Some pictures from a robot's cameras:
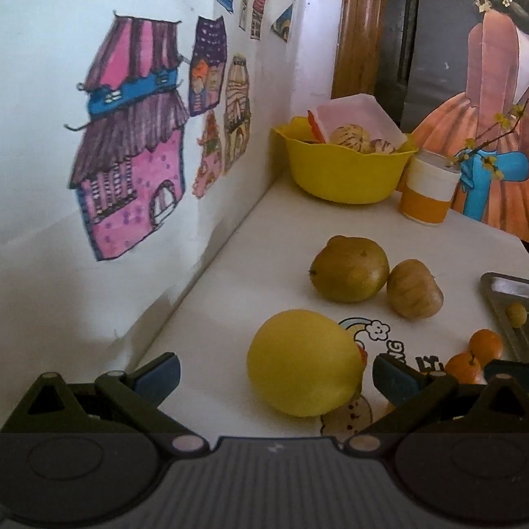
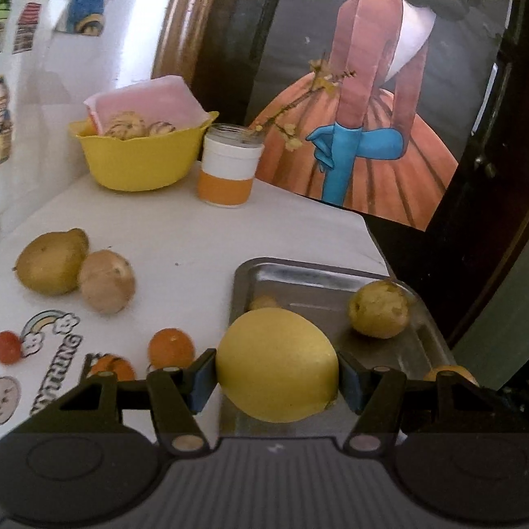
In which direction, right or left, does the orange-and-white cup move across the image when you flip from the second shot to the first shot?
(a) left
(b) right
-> (b) right
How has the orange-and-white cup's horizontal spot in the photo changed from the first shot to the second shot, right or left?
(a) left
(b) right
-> (a) left
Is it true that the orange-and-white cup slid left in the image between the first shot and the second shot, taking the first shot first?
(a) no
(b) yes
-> (b) yes
